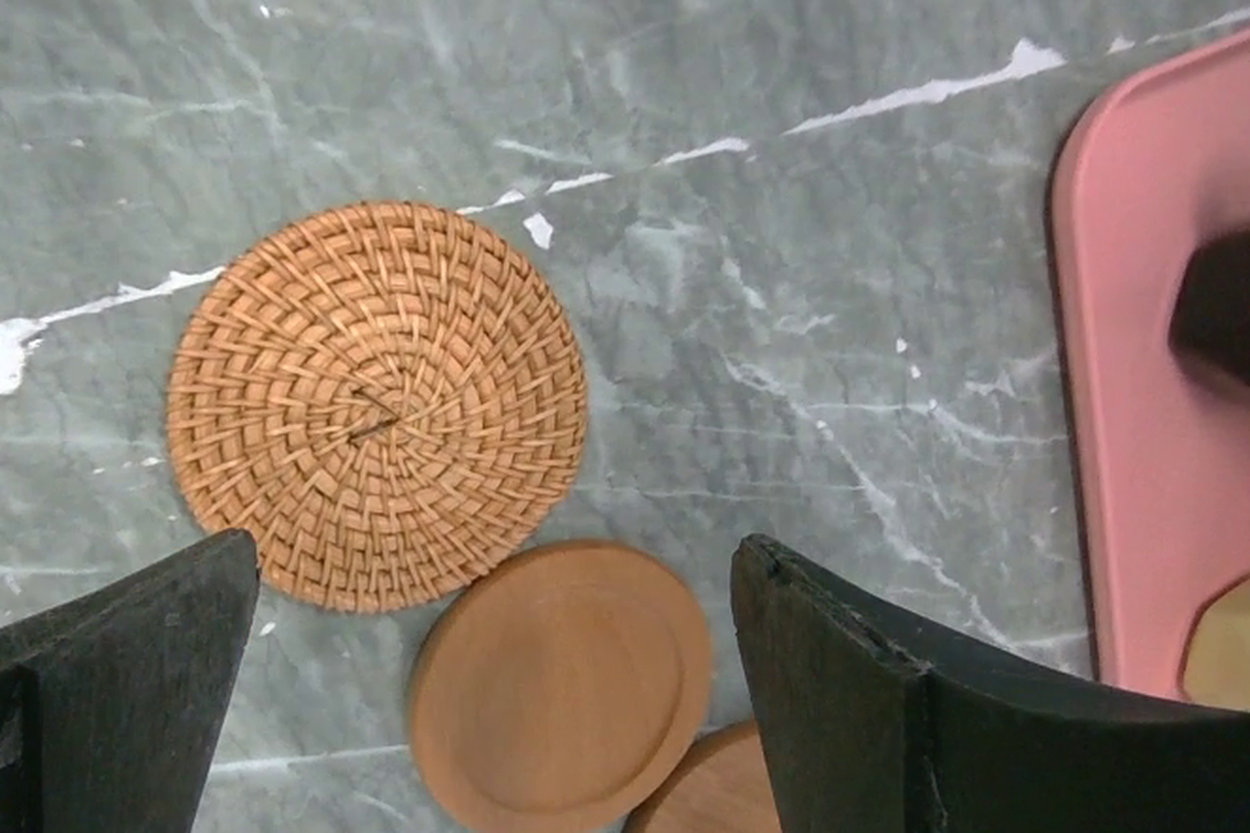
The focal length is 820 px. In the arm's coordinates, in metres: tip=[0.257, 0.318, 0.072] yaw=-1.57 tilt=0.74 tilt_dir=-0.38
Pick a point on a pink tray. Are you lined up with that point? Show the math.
Pink tray: at (1183, 164)
Where the gripper would land if lowered vertically: (427, 483)
Gap right in the picture ≈ 0.256 m
Gap up in the picture ≈ 0.088 m
Picture right, in the arm's axes = (cos(yaw), sin(yaw)) = (cos(-1.57), sin(-1.57)) = (0.001, -1.000)
Picture up, in the arm's axes = (-sin(yaw), cos(yaw)) = (1.000, 0.001)
Move = gap right × picture right + gap up × picture up = 0.256 × (0.001, -1.000) + 0.088 × (1.000, 0.001) = (0.088, -0.256) m
New position = tip + move = (0.257, 0.318) + (0.088, -0.256) = (0.345, 0.062) m
Length of the move = √(0.088² + (-0.256)²) = 0.271 m
Lined up (within 0.02 m)? 0.271 ≥ 0.02, so no
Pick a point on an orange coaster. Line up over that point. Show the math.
Orange coaster: at (560, 677)
Where the gripper would land if lowered vertically: (427, 483)
Gap right in the picture ≈ 0.036 m
Gap up in the picture ≈ -0.057 m
Picture right, in the arm's axes = (cos(yaw), sin(yaw)) = (cos(-1.57), sin(-1.57)) = (0.001, -1.000)
Picture up, in the arm's axes = (-sin(yaw), cos(yaw)) = (1.000, 0.001)
Move = gap right × picture right + gap up × picture up = 0.036 × (0.001, -1.000) + (-0.057) × (1.000, 0.001) = (-0.057, -0.036) m
New position = tip + move = (0.257, 0.318) + (-0.057, -0.036) = (0.200, 0.282) m
Length of the move = √((-0.057)² + (-0.036)²) = 0.067 m
Lined up already (within 0.02 m)? 0.067 ≥ 0.02, so no
